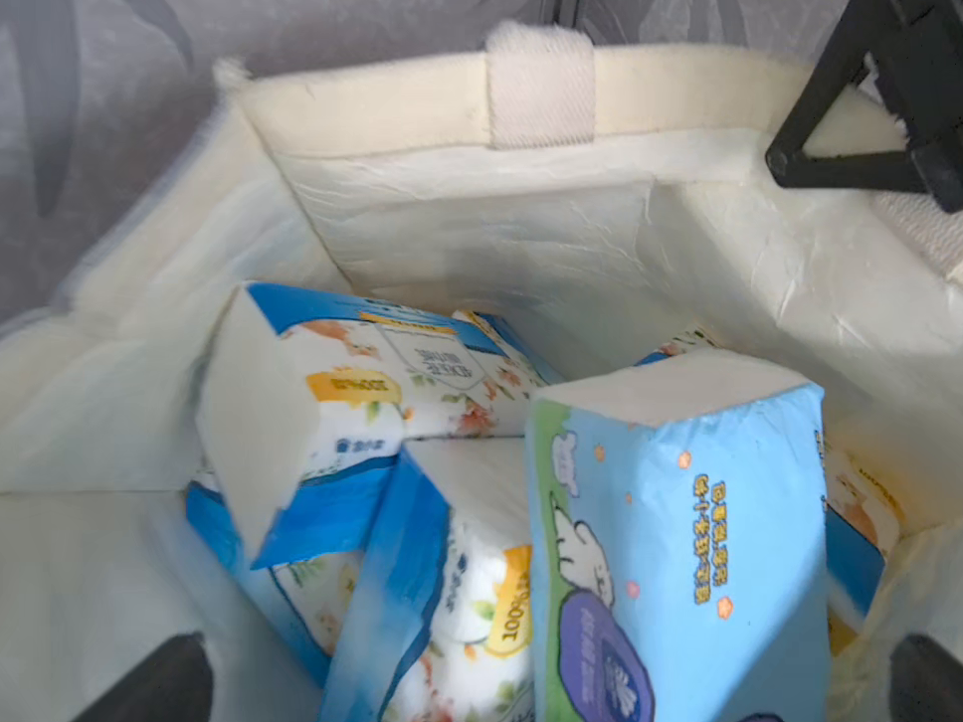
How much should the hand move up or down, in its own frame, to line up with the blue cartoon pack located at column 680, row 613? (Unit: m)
0.063 m down
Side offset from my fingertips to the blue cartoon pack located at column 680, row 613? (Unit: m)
0.033 m right
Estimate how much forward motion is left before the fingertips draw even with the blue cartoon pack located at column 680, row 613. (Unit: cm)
~6.1 cm
